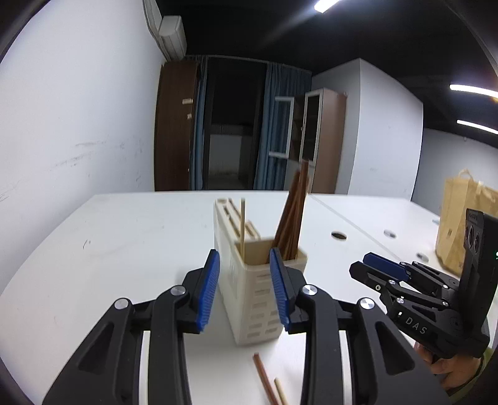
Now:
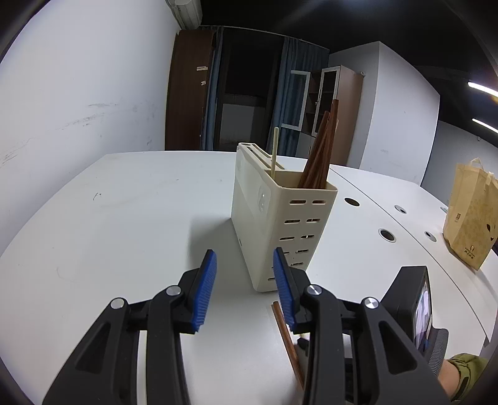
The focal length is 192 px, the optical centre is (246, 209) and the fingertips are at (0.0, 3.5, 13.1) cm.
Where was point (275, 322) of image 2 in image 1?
[256, 373]
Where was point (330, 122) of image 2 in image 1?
[300, 183]
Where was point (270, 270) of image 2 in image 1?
[247, 327]
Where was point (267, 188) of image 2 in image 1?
[235, 263]
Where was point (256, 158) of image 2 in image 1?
[228, 222]
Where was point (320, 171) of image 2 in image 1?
[291, 237]
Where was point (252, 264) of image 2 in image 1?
[233, 320]
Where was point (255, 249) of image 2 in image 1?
[233, 310]
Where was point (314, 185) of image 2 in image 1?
[285, 254]
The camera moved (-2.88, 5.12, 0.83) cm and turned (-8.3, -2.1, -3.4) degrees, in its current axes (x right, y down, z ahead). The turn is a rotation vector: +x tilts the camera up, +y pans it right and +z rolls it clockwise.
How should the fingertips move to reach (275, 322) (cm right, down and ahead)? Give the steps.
Same point in image 1: (256, 373)
Lens distortion: too large to triangulate
Depth ≈ 22.0 cm
Right of the camera ≈ 3.9 cm
Down from the camera ≈ 15.0 cm
Offset = (right, down, depth) − fingertips = (3.9, 15.0, 22.0) − (0.0, 3.5, 13.1) = (3.9, 11.5, 8.9) cm
Would closing now pinch that exact spot? no
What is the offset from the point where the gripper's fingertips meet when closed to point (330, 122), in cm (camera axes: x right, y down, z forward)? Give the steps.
Same point in image 1: (300, 183)
Lens distortion: too large to triangulate
Depth ≈ 19.5 cm
Right of the camera ≈ 9.9 cm
Down from the camera ≈ -10.2 cm
Offset = (right, down, depth) − fingertips = (9.9, -10.2, 19.5) − (0.0, 3.5, 13.1) = (9.9, -13.7, 6.4) cm
Would closing now pinch that exact spot? no
